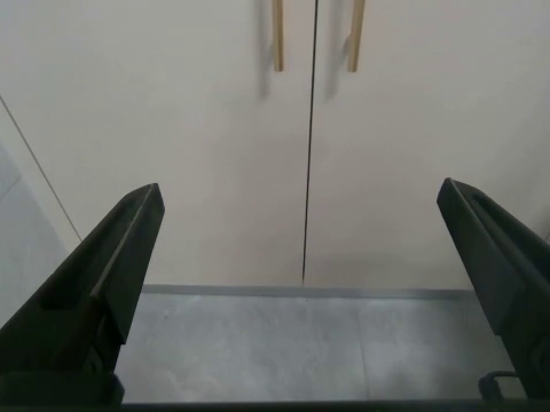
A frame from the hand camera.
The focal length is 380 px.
range delta pixel [6, 220] minus pixel [79, 40] (metres) ... 0.119
pixel [53, 76] depth value (metres) ... 0.434
pixel [84, 147] z-depth (metres) ... 0.500
